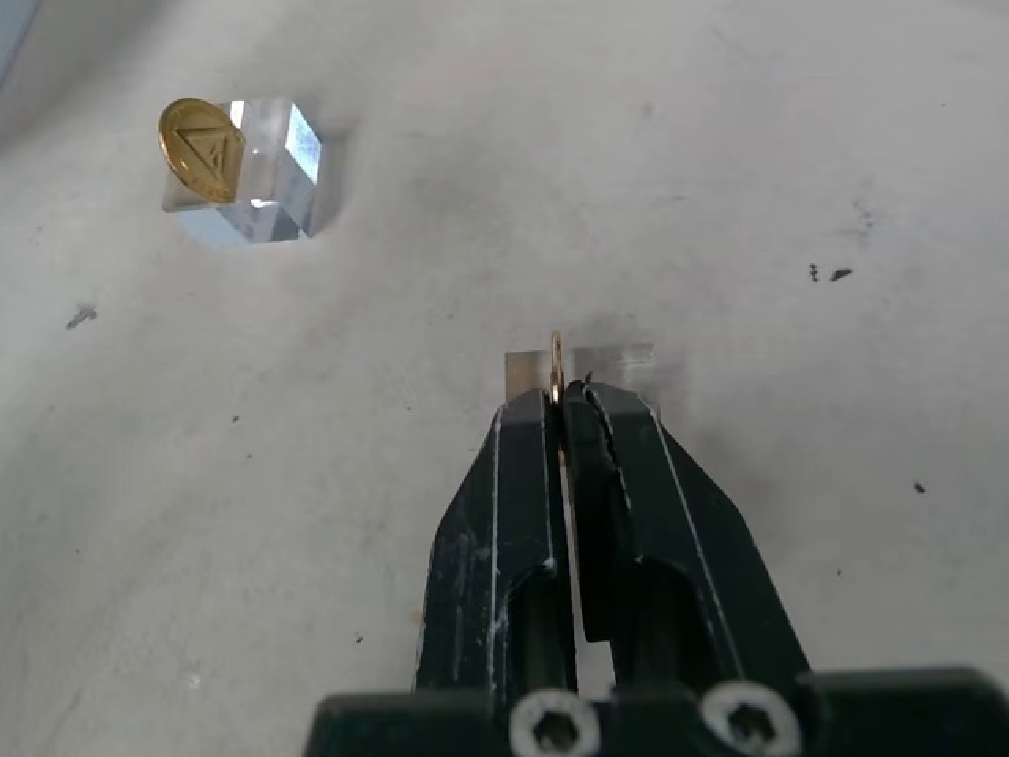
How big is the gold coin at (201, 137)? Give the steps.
Actual span ≈ 2.2 cm
Opposite edges: (201, 101), (201, 196)
Span in pixels = 196 − 101 = 95 px
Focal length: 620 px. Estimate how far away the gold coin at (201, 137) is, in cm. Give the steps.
Depth = focal length × actual span / span in pixels = 620 × 2.2 / 95 = 14.4 cm
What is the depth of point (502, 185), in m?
0.15
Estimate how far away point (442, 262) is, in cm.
14.9
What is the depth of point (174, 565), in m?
0.13
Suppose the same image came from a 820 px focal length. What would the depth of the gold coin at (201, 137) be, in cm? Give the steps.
Depth = focal length × actual span / span in pixels = 820 × 2.2 / 95 = 19.0 cm
